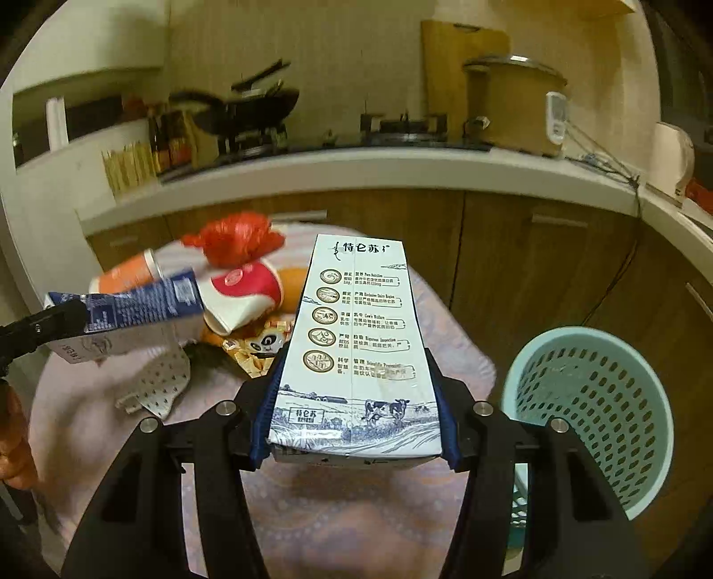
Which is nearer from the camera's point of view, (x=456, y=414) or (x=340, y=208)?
(x=456, y=414)

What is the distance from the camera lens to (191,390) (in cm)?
20.0

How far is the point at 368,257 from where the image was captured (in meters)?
0.147

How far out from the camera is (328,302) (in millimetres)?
119

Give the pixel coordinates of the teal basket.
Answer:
(592, 400)

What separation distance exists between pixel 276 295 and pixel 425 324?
14.1 centimetres

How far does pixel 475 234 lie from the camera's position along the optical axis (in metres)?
0.444

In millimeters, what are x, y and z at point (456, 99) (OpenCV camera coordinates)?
(326, -618, 691)

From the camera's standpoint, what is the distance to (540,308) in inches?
20.49

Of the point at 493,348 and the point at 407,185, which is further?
the point at 493,348

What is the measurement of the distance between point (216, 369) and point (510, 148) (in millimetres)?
669

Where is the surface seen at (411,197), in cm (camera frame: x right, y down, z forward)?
(8.8, -14.9, 41.8)

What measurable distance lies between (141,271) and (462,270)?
21.07 inches

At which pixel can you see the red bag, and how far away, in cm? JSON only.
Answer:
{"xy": [236, 238], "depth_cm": 32.7}

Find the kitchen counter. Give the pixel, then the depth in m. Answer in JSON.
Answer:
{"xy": [356, 172], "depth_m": 0.391}

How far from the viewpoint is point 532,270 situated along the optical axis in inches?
18.50

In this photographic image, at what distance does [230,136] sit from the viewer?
23.13 inches

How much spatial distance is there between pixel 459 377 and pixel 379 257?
0.126 meters

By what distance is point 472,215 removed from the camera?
424mm

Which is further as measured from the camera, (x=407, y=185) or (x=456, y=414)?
(x=407, y=185)
